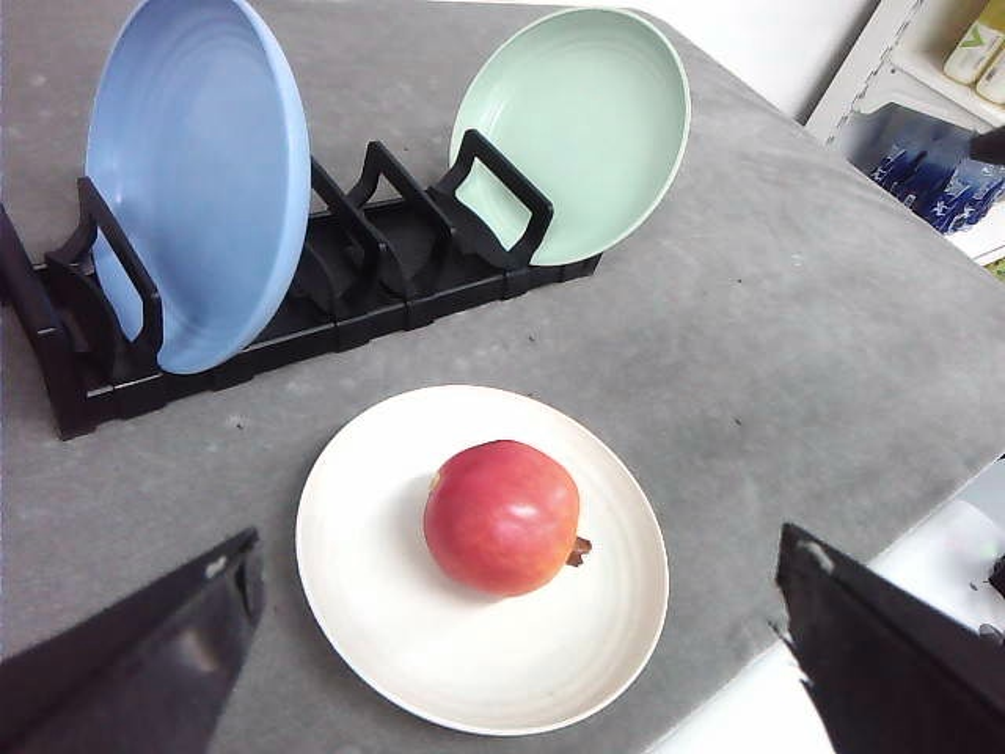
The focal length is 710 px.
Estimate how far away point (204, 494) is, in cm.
37.9
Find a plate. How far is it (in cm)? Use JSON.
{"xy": [363, 630], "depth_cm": 34.9}
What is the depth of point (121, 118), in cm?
42.9
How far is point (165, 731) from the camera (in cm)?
9.2
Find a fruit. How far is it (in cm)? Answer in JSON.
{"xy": [500, 516], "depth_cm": 34.3}
